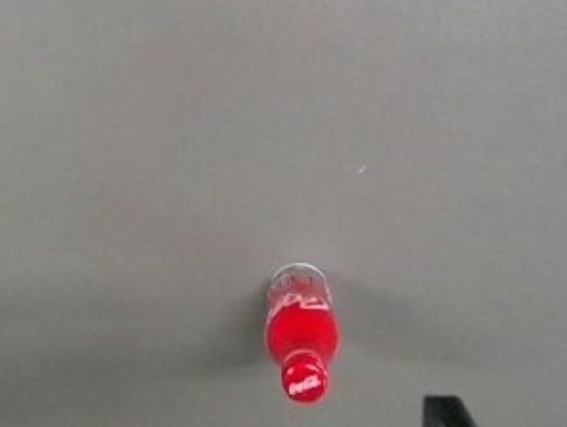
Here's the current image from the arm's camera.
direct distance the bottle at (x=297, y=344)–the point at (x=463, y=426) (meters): 0.404
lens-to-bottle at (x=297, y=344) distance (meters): 0.530
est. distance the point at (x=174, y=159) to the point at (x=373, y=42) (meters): 0.189
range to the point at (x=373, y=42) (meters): 0.606
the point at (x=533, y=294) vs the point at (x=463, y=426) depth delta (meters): 0.523
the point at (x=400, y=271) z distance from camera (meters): 0.648
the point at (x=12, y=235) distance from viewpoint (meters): 0.631
